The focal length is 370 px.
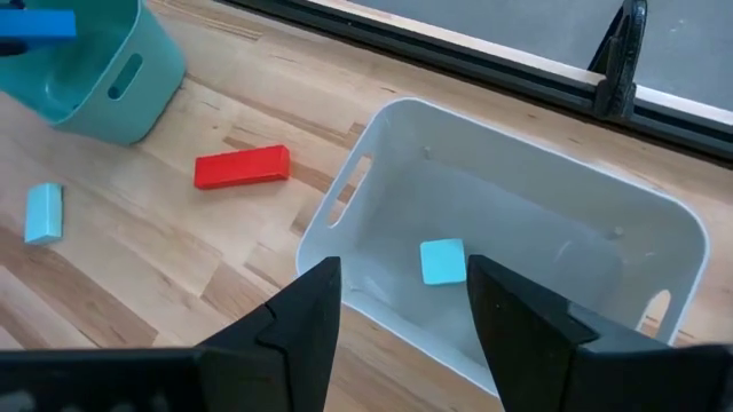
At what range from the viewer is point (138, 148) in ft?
1.29

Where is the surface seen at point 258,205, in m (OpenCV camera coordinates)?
(-0.106, -0.001, 0.341)

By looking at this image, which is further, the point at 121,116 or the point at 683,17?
the point at 683,17

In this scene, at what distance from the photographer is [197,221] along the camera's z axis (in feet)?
1.15

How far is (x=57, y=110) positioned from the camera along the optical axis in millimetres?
414

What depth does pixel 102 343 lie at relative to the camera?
0.34 m

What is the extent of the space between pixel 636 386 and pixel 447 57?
316mm

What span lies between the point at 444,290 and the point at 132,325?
0.29 metres

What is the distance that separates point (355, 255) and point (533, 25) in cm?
129.1

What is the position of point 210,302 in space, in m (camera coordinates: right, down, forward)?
(-0.145, 0.085, 0.327)

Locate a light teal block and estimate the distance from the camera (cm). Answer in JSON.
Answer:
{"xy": [442, 262], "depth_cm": 25.8}

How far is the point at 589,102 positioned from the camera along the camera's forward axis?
284mm

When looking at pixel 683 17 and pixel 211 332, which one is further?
pixel 683 17

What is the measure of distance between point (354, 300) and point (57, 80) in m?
0.46

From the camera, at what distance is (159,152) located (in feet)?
1.26

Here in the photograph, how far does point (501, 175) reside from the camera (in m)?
0.27

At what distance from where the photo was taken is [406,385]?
0.899 ft

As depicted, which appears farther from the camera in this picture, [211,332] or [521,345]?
[211,332]
